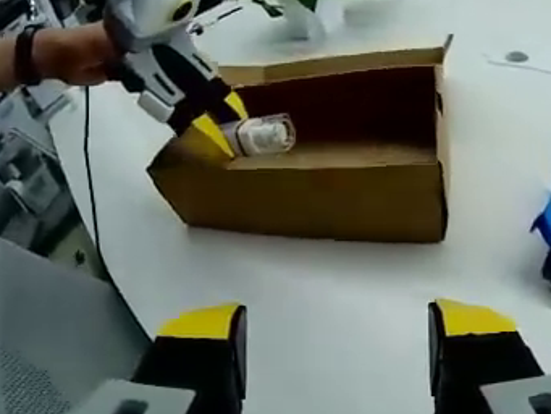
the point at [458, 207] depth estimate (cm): 28.0
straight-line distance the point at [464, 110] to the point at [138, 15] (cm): 37.5
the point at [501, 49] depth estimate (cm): 42.2
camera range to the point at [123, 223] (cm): 47.0
